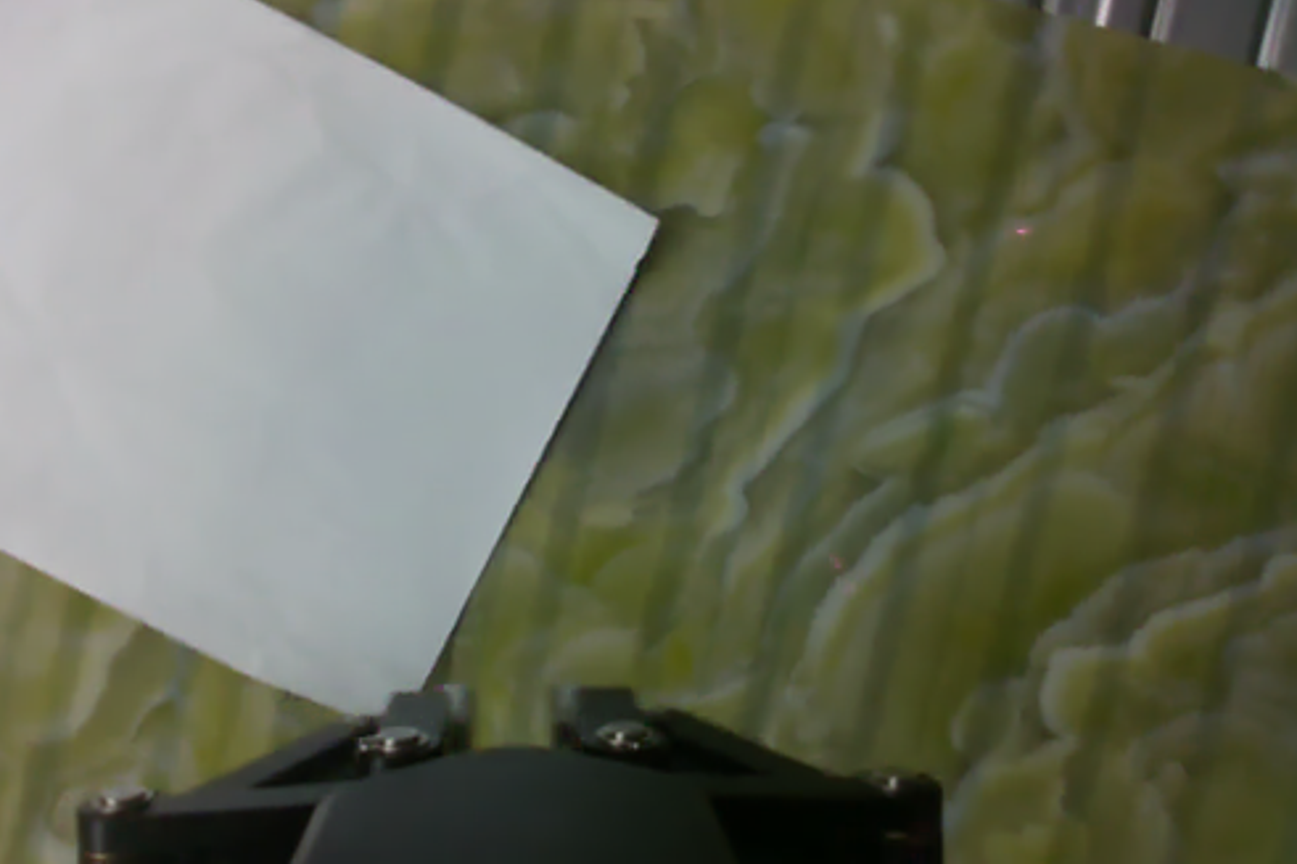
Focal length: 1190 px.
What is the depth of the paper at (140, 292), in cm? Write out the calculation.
Real size ≈ 20.8 cm
Edge pixels: (10, 551), (280, 16)
Size in pixels = √((280 − 10)² + (551 − 16)²) = 599 px
Distance from the camera = focal length × real size ÷ size in pixels = 1190 × 20.8 ÷ 599 = 41.3 cm
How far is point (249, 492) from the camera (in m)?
0.418
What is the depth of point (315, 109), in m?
0.412
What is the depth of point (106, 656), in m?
0.422
